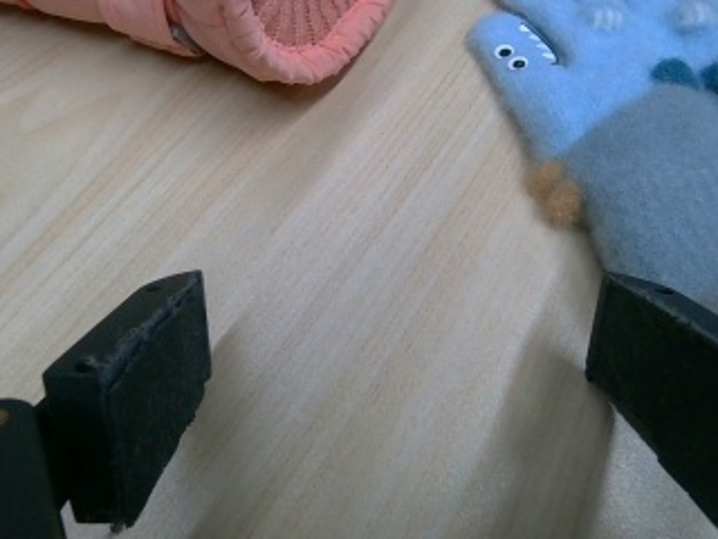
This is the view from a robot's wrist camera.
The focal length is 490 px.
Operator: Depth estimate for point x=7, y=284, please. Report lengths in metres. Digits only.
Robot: 0.112
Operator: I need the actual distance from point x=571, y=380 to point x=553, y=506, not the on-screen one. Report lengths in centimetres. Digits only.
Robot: 2.5
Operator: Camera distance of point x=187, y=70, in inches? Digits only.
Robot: 5.7
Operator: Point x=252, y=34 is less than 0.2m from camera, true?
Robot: yep
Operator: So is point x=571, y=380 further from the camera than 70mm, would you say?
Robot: yep
